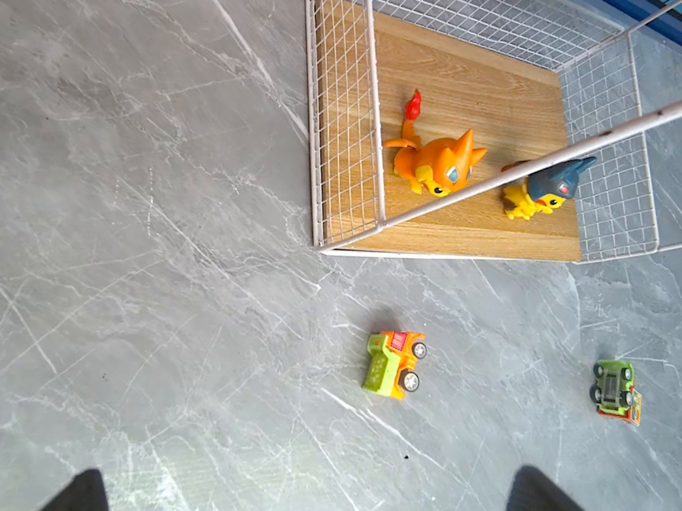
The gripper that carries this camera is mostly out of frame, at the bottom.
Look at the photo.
**Question:** Robot, is the green car at (x=617, y=398) under 100 cm from your finger tips? Write 1 for yes and 0 for no.
**Answer:** 1

